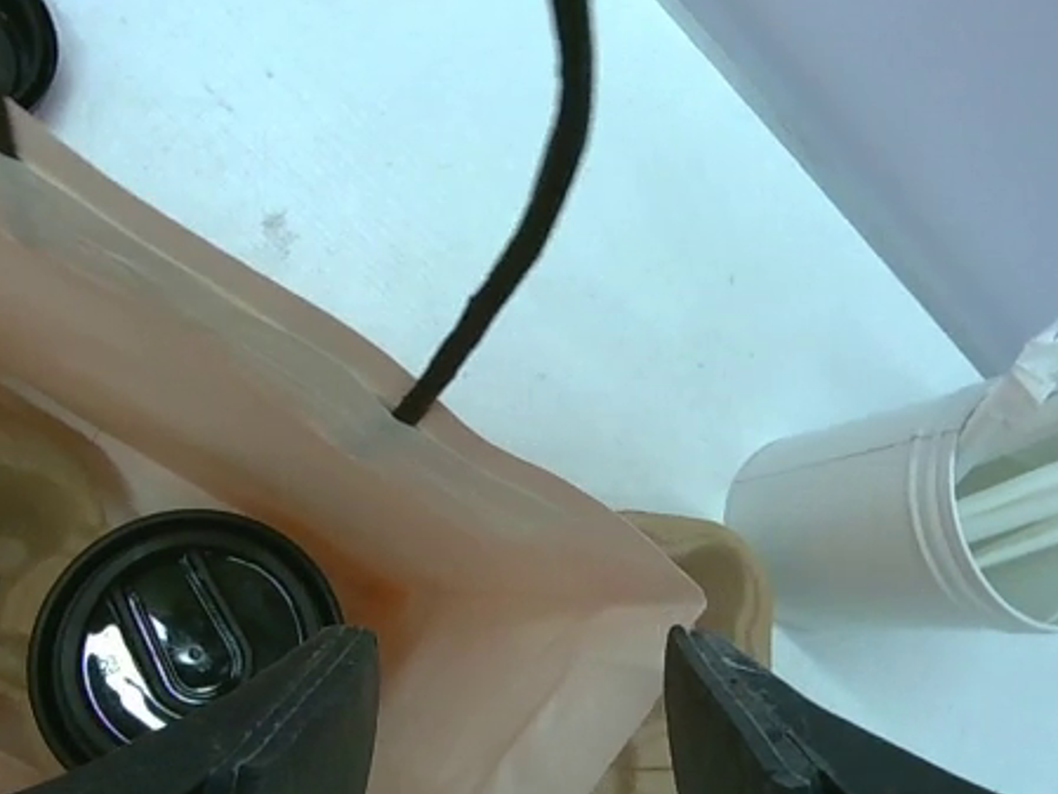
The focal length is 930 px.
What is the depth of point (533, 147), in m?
0.47
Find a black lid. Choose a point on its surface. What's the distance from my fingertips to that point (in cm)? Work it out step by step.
Where the fingertips would meet: pixel (504, 597), depth ~ 14.9 cm
Black lid: pixel (184, 601), depth ~ 26.3 cm
Forward = object depth - fingertip depth = 26.3 - 14.9 = 11.4 cm
Right of the fingertips ~ -9.3 cm
Down from the fingertips ~ 1.6 cm
Distance = sqrt(forward**2 + right**2 + down**2) = sqrt(11.4**2 + (-9.3)**2 + 1.6**2) = 14.8 cm
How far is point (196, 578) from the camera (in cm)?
26.5
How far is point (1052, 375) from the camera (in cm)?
30.1
